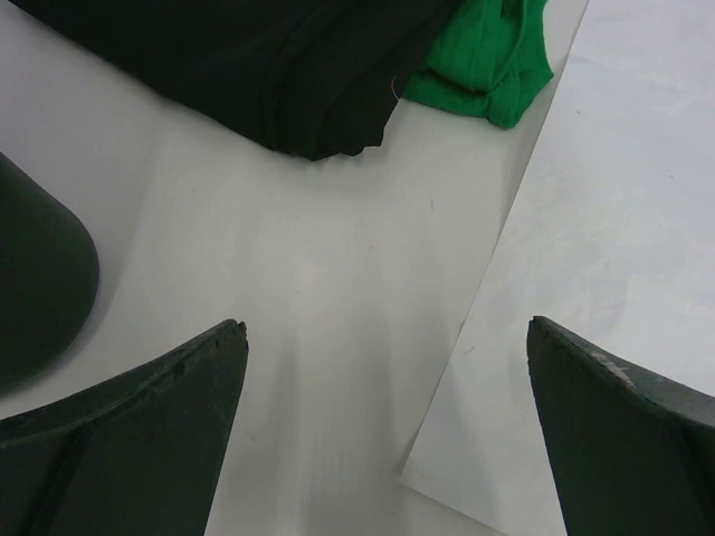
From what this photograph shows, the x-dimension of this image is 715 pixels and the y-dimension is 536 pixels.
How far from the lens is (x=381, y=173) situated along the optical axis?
0.790ft

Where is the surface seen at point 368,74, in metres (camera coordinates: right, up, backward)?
(0.005, 0.088, -0.219)

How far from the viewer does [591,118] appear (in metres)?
0.253

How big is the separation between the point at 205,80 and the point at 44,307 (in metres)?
0.127

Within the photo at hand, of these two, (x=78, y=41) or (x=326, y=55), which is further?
(x=78, y=41)

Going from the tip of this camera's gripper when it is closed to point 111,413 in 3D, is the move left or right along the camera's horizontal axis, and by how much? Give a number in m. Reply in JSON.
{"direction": "left", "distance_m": 0.049}

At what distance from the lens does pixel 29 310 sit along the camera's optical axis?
0.578ft

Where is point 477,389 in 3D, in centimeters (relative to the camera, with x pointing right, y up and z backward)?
(4.8, -4.9, -19.0)

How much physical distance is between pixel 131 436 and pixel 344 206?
0.162 metres

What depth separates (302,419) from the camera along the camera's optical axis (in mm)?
188

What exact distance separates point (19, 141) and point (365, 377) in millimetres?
212

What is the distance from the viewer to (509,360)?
0.640 feet

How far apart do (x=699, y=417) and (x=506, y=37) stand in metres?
0.239

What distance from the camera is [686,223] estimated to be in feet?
0.726

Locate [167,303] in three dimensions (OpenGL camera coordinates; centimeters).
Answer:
(-8.1, -1.5, -21.1)

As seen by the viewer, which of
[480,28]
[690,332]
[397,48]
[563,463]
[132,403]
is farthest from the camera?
[480,28]

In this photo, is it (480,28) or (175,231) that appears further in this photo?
(480,28)

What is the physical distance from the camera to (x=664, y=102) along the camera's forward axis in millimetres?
259

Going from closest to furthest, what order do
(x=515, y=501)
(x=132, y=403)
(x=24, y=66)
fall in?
1. (x=132, y=403)
2. (x=515, y=501)
3. (x=24, y=66)

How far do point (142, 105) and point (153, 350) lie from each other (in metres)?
0.139

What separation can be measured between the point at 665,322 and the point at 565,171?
0.283 ft

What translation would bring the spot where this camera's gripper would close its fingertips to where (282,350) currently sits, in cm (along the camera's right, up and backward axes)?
(-3.9, -1.5, -5.2)

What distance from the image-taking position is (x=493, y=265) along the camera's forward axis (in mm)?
215

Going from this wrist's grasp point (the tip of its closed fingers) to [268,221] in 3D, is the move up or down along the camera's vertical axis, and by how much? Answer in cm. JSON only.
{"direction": "up", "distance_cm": 4.1}

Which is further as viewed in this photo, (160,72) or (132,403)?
(160,72)

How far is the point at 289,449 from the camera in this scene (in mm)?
183

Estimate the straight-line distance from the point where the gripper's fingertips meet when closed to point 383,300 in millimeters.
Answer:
60
